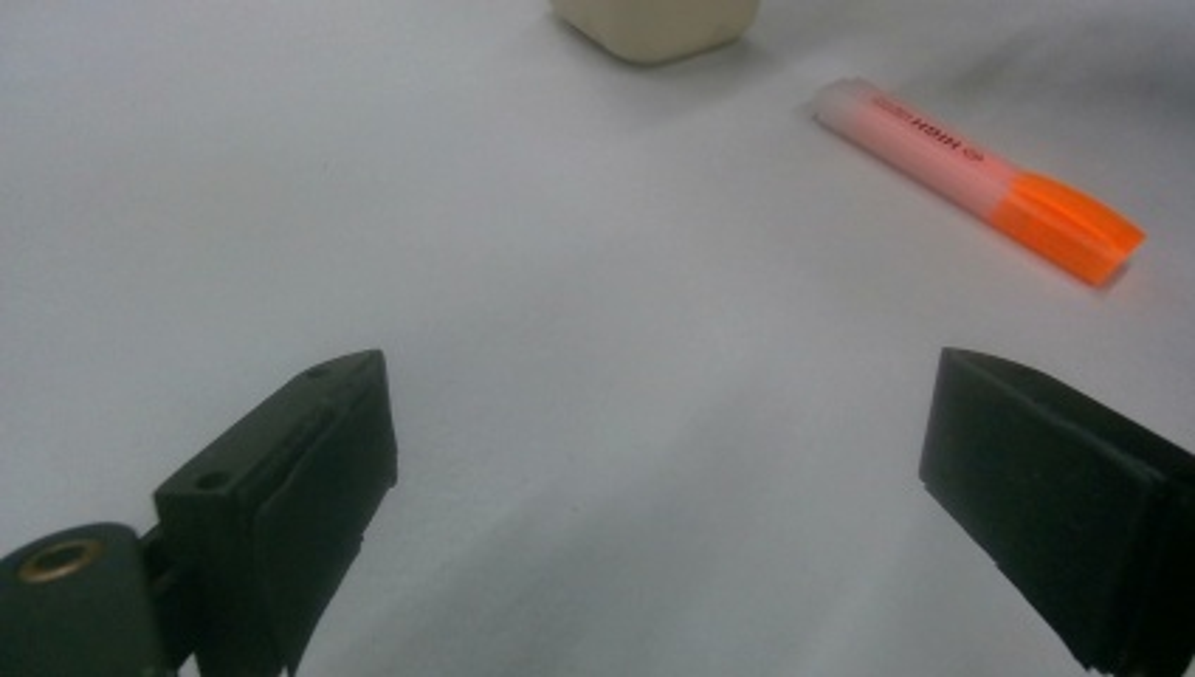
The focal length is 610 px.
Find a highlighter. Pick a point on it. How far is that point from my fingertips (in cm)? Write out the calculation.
Where the fingertips would meet: at (650, 379), depth: about 11.4 cm
Highlighter: at (976, 176), depth: about 21.2 cm
Ahead = object depth - fingertip depth = 21.2 - 11.4 = 9.8 cm
Right of the fingertips: about 12.2 cm
Down from the fingertips: about -6.4 cm
Total distance = sqrt(ahead^2 + right^2 + down^2) = sqrt(9.8^2 + 12.2^2 + (-6.4)^2) = 16.9 cm
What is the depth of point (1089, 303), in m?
0.193
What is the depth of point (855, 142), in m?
0.239
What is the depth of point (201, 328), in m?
0.165
